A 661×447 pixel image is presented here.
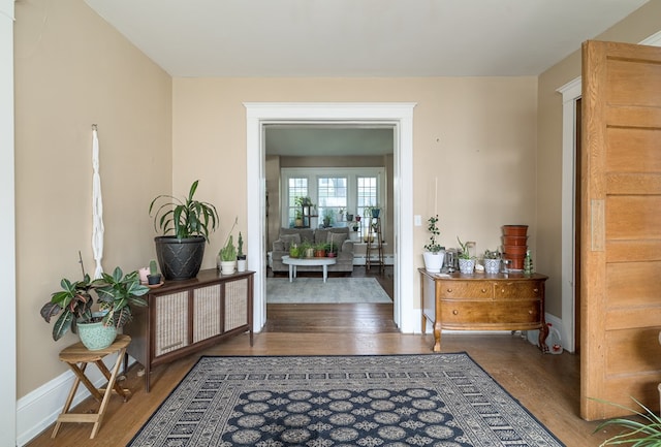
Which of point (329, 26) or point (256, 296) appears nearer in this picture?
point (329, 26)

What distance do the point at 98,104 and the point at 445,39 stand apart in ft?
9.19

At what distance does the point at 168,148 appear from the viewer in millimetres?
3637

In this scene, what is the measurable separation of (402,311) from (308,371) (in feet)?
4.42

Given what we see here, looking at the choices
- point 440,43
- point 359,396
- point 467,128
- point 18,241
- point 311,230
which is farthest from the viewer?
point 311,230

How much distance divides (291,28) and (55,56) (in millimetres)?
1616

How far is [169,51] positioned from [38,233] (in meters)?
1.96

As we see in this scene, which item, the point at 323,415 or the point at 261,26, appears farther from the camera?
the point at 261,26

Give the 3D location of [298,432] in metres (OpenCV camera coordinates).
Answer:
(-0.18, 1.19, 2.00)

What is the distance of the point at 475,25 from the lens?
8.94ft

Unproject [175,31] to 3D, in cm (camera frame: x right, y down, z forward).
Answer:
(-126, -155, 283)

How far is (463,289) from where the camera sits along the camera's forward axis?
3146 millimetres

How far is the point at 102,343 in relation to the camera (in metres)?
2.08

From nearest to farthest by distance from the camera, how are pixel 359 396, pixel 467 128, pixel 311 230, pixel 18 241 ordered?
pixel 18 241, pixel 359 396, pixel 467 128, pixel 311 230

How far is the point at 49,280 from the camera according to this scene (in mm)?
2156

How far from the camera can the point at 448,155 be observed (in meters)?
3.72

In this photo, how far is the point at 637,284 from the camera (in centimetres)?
210

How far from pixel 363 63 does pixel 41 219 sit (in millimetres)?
2851

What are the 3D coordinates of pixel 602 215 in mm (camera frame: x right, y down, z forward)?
(1582, -48, 2033)

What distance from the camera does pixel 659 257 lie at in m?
2.11

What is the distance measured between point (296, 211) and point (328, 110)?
17.3 feet

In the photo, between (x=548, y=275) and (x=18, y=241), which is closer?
(x=18, y=241)

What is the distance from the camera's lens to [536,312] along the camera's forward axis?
10.4ft
